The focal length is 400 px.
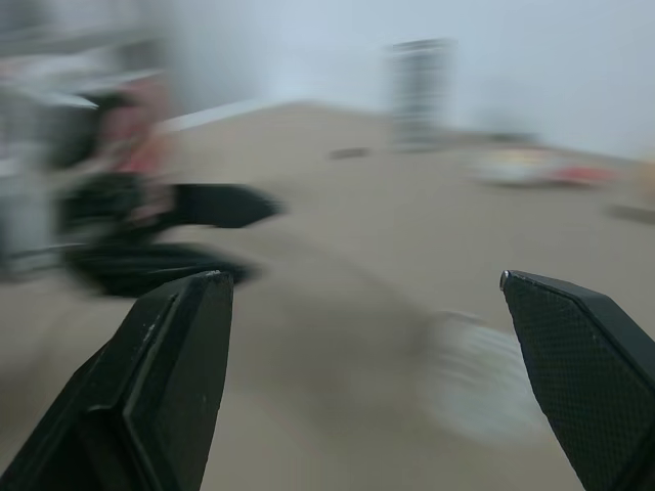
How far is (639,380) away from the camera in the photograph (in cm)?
6.0

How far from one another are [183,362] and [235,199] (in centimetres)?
20.6

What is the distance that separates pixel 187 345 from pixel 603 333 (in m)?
0.071

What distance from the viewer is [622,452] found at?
6.1 cm

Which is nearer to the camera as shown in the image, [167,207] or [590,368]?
[590,368]

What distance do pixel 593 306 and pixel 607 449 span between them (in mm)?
24

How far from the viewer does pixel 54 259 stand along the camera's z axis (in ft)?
0.650

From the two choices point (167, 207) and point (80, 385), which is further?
point (167, 207)

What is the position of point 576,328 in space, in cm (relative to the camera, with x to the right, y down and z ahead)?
(4.5, 1.5, 7.2)

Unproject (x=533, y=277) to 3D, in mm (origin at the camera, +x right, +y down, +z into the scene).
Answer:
(47, 7, 92)

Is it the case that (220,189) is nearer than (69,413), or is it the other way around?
(69,413)

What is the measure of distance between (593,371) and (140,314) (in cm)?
7.9

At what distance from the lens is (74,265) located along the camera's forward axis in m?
0.190

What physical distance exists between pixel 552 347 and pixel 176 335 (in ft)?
0.235

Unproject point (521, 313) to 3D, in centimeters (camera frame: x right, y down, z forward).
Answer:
(4.5, 1.6, 9.3)

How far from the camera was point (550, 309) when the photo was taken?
0.266 feet

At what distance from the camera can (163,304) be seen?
73mm

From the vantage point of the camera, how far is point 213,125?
83.2cm

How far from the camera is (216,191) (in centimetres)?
25.9

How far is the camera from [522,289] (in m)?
0.093

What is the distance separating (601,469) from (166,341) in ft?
0.243
